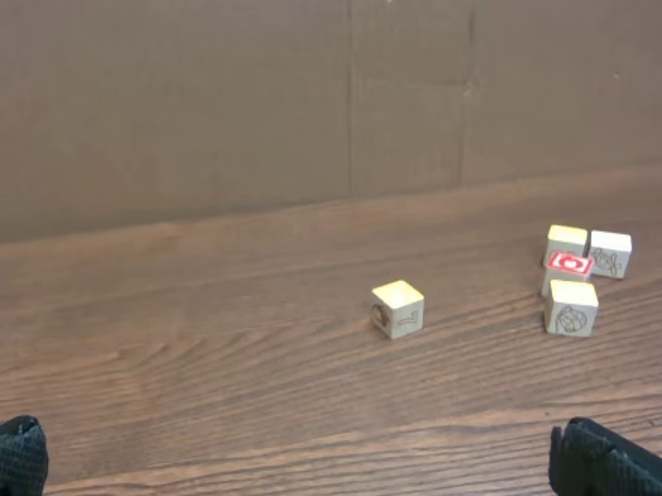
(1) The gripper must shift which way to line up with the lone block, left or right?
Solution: right
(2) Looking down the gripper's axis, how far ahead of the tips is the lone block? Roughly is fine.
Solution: 25 centimeters
